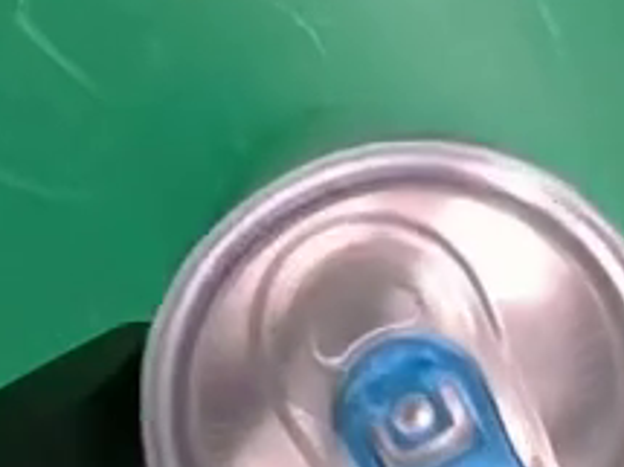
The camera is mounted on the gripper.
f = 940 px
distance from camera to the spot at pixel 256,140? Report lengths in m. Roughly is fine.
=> 0.21 meters or so.
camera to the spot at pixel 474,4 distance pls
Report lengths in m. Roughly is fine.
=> Roughly 0.21 meters from the viewpoint.
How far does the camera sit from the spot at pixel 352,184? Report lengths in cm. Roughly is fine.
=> Depth: 8 centimeters.
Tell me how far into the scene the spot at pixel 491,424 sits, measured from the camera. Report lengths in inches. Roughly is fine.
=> 3 inches, roughly.
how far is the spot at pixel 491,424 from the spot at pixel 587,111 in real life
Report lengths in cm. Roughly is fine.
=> Around 14 centimeters.
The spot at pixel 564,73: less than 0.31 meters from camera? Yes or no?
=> yes
